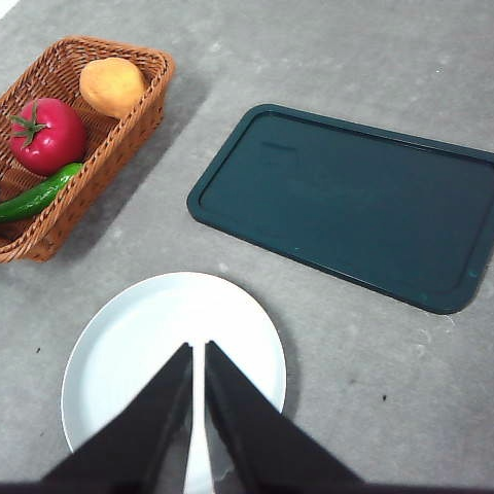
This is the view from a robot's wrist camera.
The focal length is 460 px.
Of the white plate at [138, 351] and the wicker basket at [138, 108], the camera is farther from the wicker basket.
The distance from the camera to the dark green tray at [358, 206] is 0.423 metres.
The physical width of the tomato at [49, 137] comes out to 0.083 metres.
